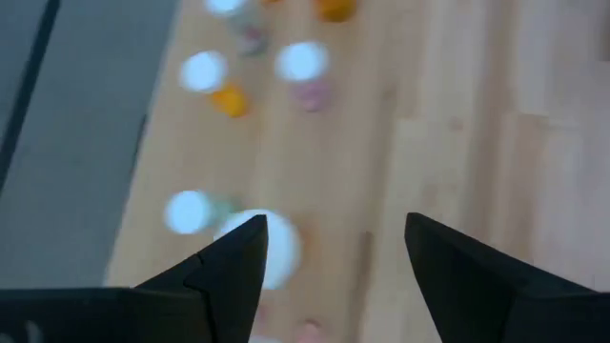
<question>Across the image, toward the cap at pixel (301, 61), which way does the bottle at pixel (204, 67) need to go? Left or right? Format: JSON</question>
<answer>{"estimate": "right"}</answer>
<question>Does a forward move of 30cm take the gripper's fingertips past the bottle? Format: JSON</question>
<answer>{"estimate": true}</answer>
